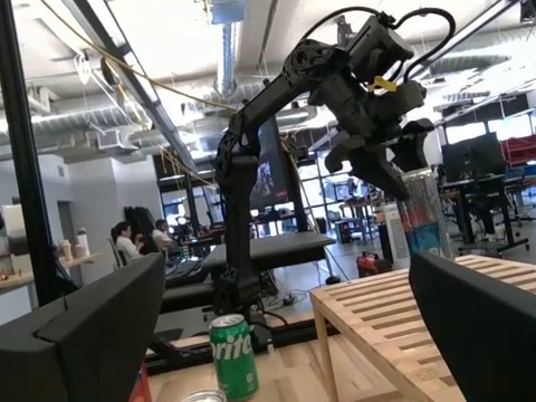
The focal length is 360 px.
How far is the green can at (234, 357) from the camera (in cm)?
54.9
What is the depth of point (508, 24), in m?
4.480
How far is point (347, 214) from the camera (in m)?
5.316
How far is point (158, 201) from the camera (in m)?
5.385
